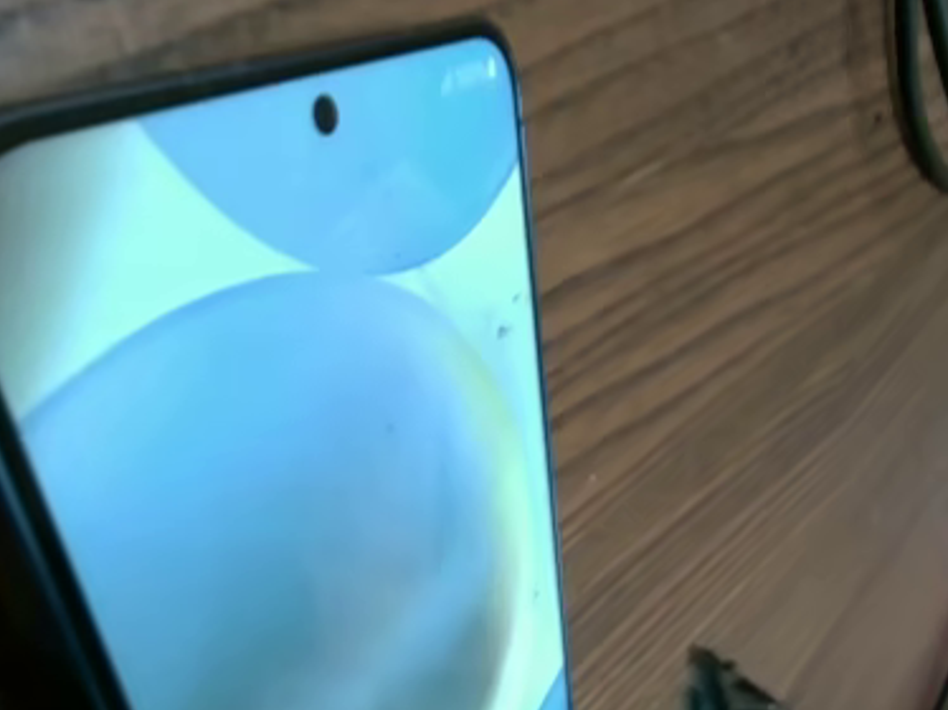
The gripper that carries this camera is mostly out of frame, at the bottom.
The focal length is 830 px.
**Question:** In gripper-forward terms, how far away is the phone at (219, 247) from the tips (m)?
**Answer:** 0.005

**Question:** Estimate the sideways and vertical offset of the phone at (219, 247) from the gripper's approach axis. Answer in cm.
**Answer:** left: 2.0; up: 5.2

